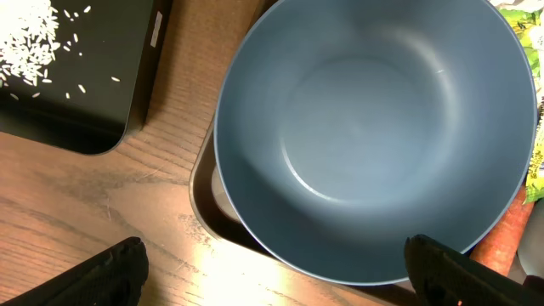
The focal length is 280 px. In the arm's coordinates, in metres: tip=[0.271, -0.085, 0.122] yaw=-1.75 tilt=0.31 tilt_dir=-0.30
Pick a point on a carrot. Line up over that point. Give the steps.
Carrot: at (494, 253)
Spot straight below the gripper: (267, 175)
Gap right in the image ≈ 0.180 m
Gap up in the image ≈ -0.061 m
Image right, in the arm's axes = (cos(yaw), sin(yaw)) = (cos(-1.75), sin(-1.75)) = (-0.178, -0.984)
Image up, in the arm's axes = (-sin(yaw), cos(yaw)) = (0.984, -0.178)
Move = gap right × image right + gap up × image up = 0.180 × (-0.178, -0.984) + (-0.061) × (0.984, -0.178) = (-0.092, -0.166) m
New position = tip + move = (0.271, -0.085) + (-0.092, -0.166) = (0.179, -0.251) m
Length of the move = √((-0.092)² + (-0.166)²) = 0.190 m
Already lined up (within 0.02 m)? 0.190 ≥ 0.02, so no
